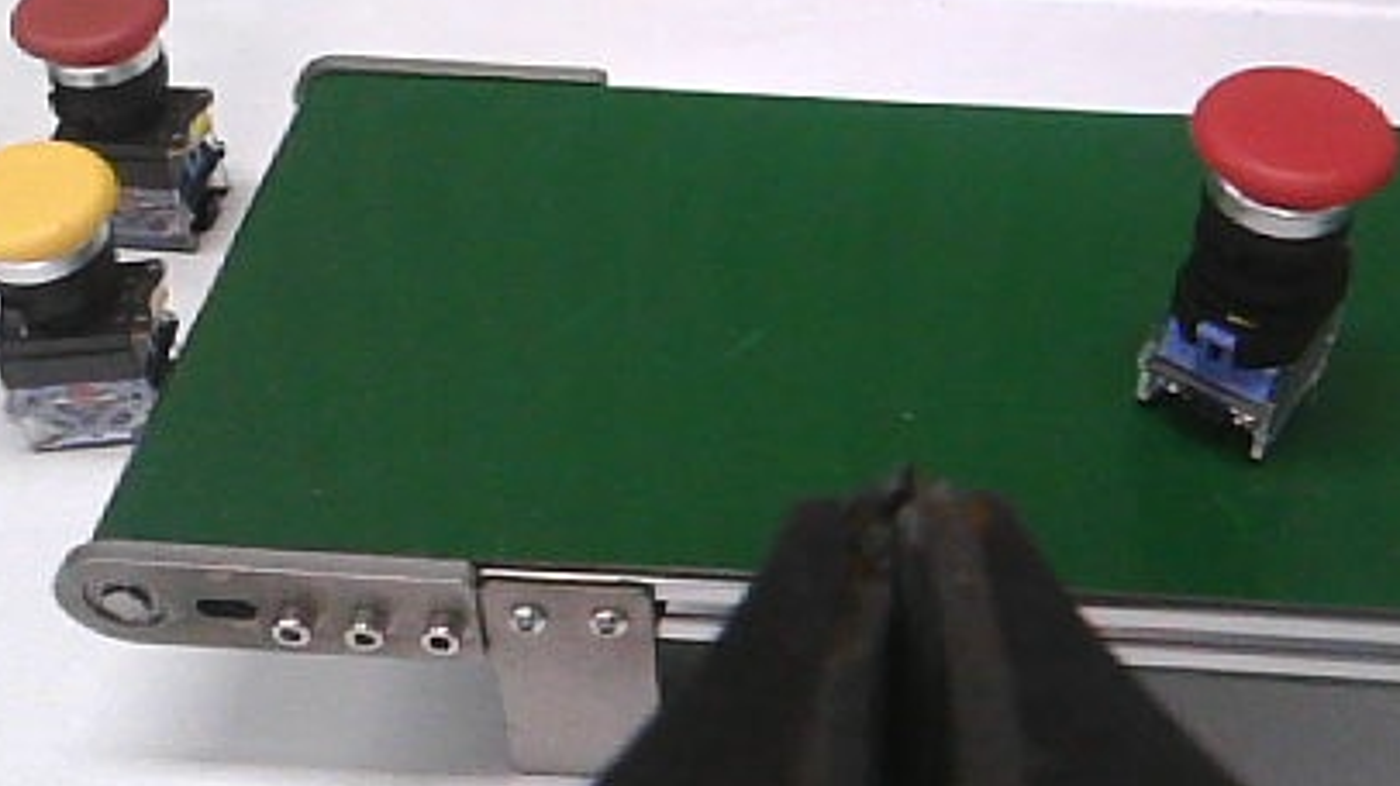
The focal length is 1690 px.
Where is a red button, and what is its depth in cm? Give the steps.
Position in the image: (1291, 139)
Opposite edges: (1194, 137), (1398, 137)
Span in pixels = 1398 - 1194 = 204 px
Real span ~ 3.9 cm
Distance from the camera = focal length * real span / span in pixels = 1690 * 3.9 / 204 = 32.3 cm
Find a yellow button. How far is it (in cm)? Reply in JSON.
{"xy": [36, 201], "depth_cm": 38.5}
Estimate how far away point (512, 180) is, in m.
0.41
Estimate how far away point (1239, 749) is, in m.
0.38
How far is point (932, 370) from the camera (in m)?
0.37
